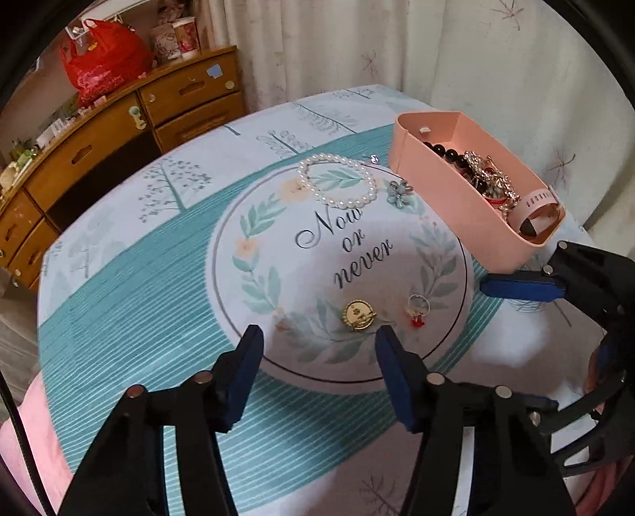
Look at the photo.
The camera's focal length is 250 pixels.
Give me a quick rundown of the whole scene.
A two-jawed gripper is over a table with a teal and white cloth, where a pearl bracelet and a few other bits of jewelry sit on a printed round design. A container with more jewelry in it is off to the right. Behind are pale curtains and a wooden desk with drawers and clutter on top.
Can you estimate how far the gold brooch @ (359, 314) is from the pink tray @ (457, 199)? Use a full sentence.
Going straight from the pink tray @ (457, 199) to the gold brooch @ (359, 314) covers 12 cm.
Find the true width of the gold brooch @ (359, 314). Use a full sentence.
To grasp the gold brooch @ (359, 314), the gripper must open about 2 cm.
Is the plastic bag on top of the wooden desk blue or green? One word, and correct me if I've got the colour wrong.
Red
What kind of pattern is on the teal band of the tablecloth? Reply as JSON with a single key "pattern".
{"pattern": "stripes"}
